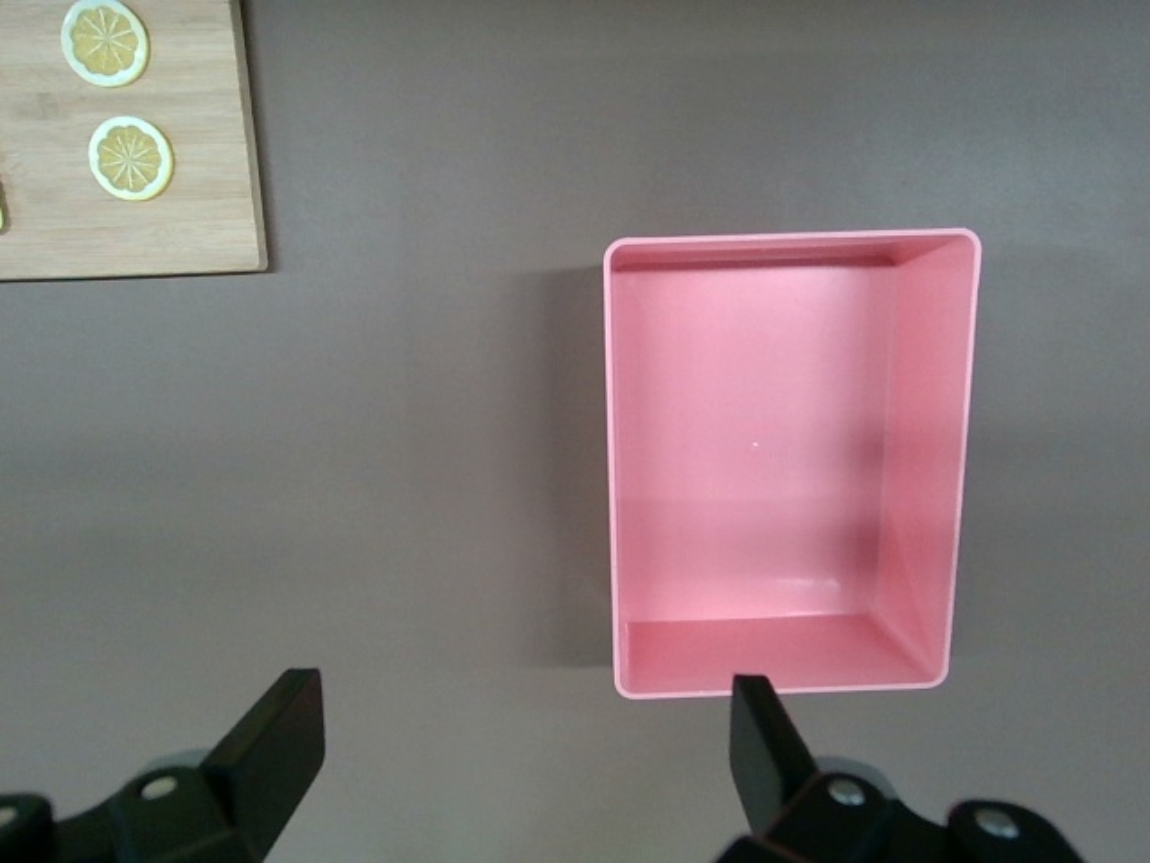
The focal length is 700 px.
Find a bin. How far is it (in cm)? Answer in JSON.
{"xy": [789, 459], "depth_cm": 57.2}
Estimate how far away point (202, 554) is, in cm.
58.8
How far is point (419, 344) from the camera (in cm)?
55.2
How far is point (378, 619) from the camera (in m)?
0.60
